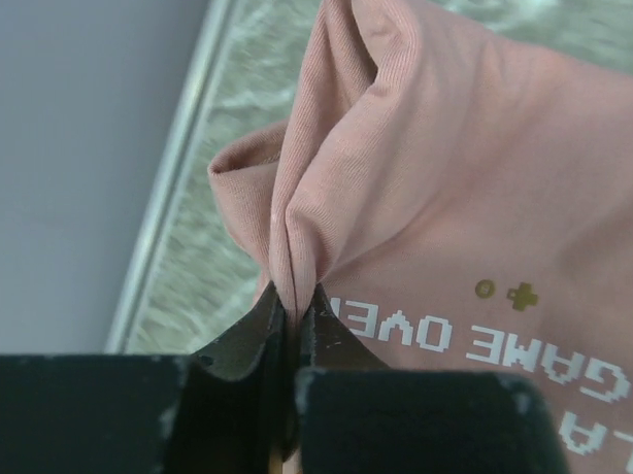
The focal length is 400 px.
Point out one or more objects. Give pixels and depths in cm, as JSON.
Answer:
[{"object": "dusty pink t-shirt", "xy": [453, 187], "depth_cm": 15.6}]

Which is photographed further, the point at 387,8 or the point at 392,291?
the point at 392,291

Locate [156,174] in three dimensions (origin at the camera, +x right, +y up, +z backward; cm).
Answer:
(-10.3, 4.0, -25.8)

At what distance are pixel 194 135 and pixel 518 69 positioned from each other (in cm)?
16.7

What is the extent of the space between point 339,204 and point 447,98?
0.052 metres

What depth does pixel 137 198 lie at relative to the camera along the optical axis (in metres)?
0.262

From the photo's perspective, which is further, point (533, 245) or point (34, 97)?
point (34, 97)

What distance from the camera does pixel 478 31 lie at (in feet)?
0.476

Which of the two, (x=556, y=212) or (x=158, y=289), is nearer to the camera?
(x=556, y=212)

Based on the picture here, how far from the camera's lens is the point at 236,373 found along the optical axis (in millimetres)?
66

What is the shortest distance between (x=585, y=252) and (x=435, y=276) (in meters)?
0.055

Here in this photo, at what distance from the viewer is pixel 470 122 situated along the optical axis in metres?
0.149

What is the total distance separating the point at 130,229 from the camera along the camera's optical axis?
0.875ft

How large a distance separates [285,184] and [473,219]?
3.05 inches

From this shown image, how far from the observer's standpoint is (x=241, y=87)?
0.710 feet

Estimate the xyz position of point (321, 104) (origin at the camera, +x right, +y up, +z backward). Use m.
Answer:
(0.002, 0.045, -0.137)

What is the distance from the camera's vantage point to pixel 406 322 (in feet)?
0.519

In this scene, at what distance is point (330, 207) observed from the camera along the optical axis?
123 millimetres
